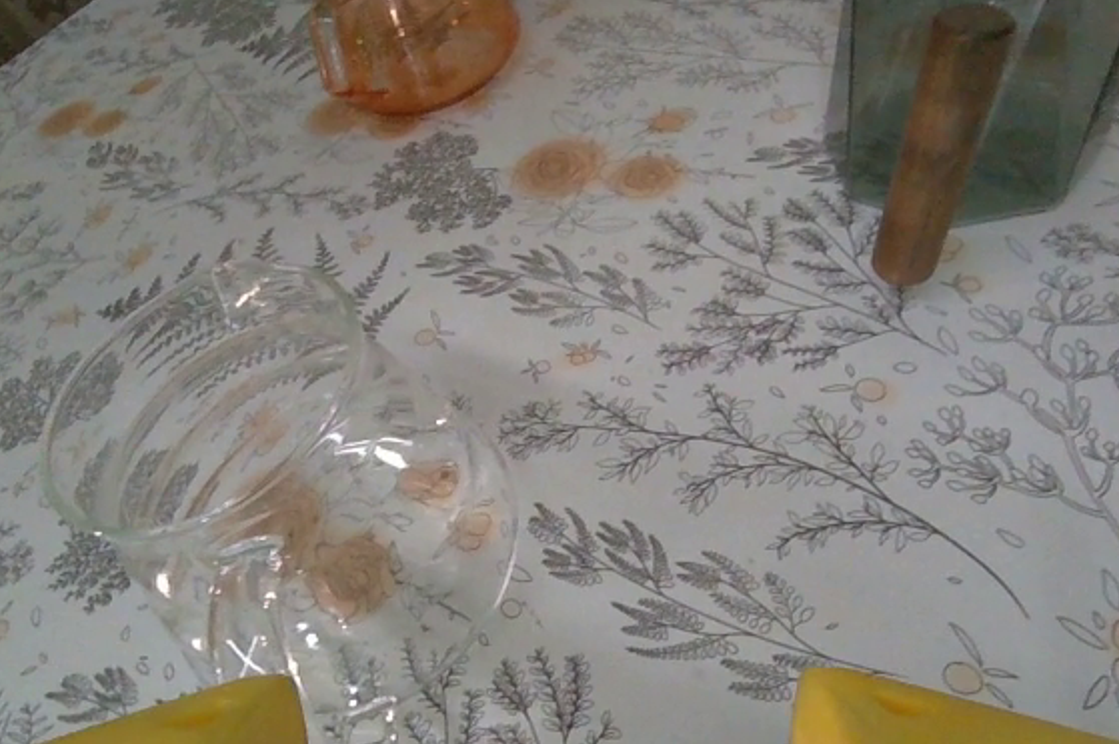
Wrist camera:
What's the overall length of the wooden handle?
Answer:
Maybe 0.079 m.
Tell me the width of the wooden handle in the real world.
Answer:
My estimate is 0.019 m.
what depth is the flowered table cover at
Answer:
I'd say 0.234 m.
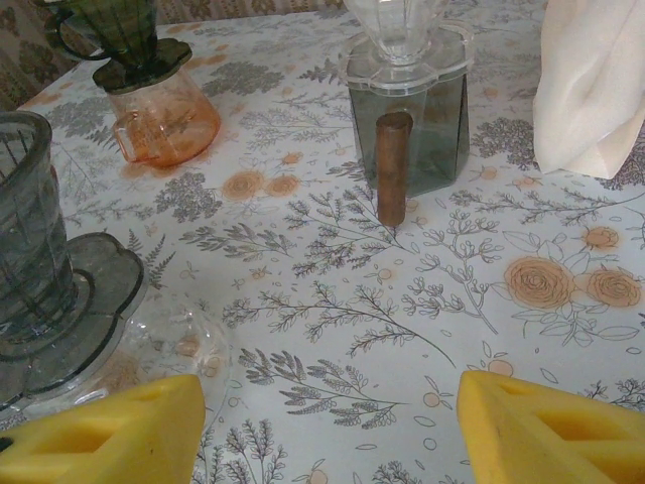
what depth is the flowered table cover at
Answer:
I'd say 0.256 m.
